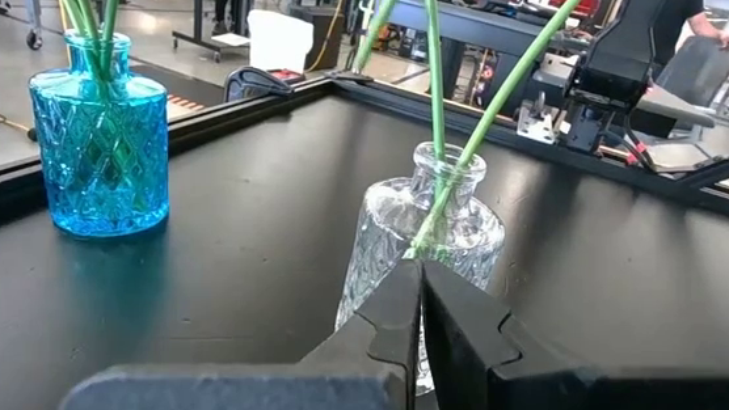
Measured point to point, the blue vase at 97,147 and point 709,299 are 0.43 metres apart.
The distance from the camera to the blue vase at 97,147 is 0.23 metres.
Measured from the camera, the farther of point 573,106 and point 526,33 is point 526,33.
The 3D distance between point 557,240 and point 573,106 comes to 0.28 metres.
The distance from point 526,33 to point 41,28 is 4.08 metres.
Between point 41,28 and point 28,318, the one closer to the camera is point 28,318.
